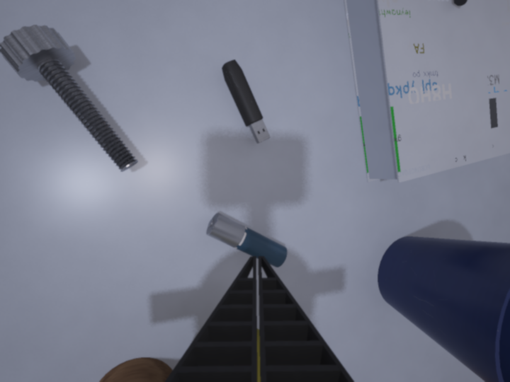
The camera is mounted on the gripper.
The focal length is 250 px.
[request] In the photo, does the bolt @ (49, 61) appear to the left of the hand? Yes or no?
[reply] Yes
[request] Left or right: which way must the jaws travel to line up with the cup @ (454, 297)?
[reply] right
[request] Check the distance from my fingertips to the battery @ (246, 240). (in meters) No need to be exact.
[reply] 0.02
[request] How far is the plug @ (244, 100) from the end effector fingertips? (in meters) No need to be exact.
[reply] 0.09
